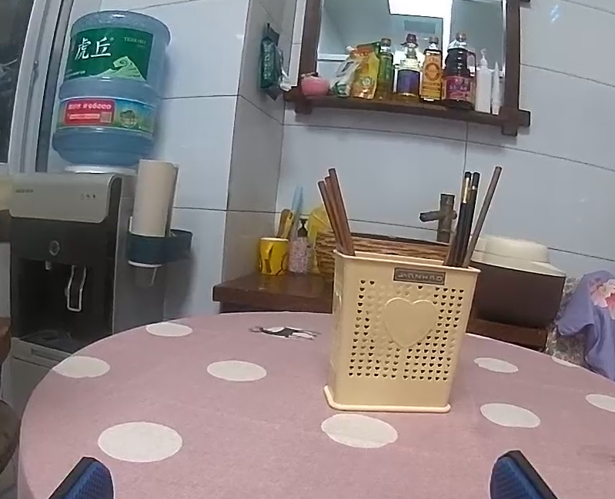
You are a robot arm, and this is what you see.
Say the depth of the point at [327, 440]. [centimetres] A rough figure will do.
38

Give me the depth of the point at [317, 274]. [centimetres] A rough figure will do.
141

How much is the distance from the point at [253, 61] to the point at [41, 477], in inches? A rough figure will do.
46

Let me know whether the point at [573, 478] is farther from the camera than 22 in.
No

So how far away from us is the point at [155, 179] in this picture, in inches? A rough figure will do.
39

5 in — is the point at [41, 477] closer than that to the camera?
No

